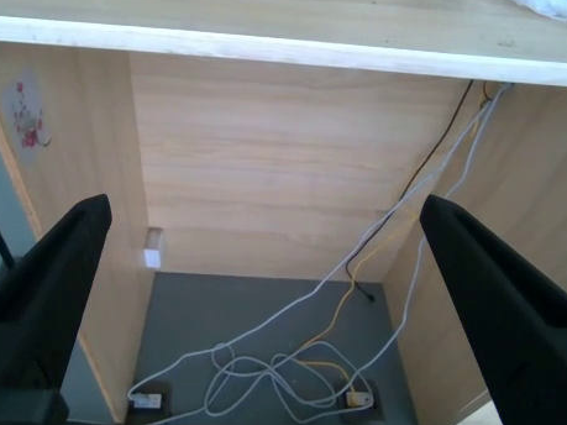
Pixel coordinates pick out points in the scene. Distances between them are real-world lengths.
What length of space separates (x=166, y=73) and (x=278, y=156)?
1.057ft

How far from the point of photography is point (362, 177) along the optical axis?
1086mm

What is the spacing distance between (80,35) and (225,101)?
675 millimetres

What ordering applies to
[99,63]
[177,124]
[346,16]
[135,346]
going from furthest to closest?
[135,346]
[177,124]
[99,63]
[346,16]

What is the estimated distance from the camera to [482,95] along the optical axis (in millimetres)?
928

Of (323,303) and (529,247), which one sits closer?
(529,247)

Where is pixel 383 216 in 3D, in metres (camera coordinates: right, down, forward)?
(0.273, 0.018, 1.189)

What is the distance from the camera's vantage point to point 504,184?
0.887m

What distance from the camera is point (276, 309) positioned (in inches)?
50.39

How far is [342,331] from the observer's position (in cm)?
126.6

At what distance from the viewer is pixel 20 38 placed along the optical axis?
9.72 inches

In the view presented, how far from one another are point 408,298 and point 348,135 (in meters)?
0.521

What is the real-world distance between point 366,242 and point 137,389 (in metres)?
0.760

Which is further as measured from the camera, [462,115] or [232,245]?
[232,245]

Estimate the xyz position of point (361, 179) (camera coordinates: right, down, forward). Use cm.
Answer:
(19.5, -7.7, 109.2)

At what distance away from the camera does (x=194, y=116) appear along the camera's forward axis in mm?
927

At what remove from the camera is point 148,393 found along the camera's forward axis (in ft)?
3.487

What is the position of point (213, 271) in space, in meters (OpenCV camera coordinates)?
(-0.225, 0.195, 1.321)

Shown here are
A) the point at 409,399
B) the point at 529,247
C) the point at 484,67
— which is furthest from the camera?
the point at 409,399

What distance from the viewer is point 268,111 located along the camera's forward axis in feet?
3.070

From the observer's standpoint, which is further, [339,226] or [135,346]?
[339,226]

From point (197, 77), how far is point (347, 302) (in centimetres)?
82.6

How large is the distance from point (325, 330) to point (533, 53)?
41.87 inches
